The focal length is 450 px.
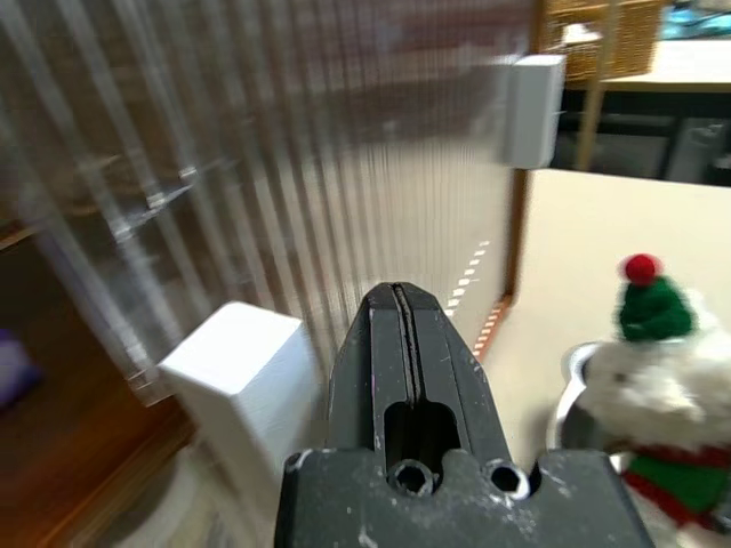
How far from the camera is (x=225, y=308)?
0.325ft

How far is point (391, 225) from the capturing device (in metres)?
0.167

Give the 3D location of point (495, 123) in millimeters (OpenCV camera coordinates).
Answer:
(72, -85, 252)

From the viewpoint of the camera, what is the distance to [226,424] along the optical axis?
0.272 feet

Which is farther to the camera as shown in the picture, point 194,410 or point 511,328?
point 511,328

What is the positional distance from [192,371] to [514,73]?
0.246 meters

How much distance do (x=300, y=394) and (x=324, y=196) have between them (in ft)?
0.205

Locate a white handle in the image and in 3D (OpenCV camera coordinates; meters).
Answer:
(246,383), at (-0.021, 0.018, 0.076)

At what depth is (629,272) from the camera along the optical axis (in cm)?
21.6

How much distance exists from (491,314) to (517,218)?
0.075m

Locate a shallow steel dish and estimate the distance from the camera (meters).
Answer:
(571,394), 0.259 meters

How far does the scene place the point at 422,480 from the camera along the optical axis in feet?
0.200

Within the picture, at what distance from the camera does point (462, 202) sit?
23.1 cm

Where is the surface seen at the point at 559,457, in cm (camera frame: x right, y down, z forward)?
(2.6, 2.5, 6.1)

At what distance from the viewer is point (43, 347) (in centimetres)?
12.5

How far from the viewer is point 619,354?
0.219m

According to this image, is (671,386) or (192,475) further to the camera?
(671,386)

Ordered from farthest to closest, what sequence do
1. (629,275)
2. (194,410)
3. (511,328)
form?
(511,328) > (629,275) > (194,410)

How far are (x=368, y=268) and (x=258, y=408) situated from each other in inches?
3.29
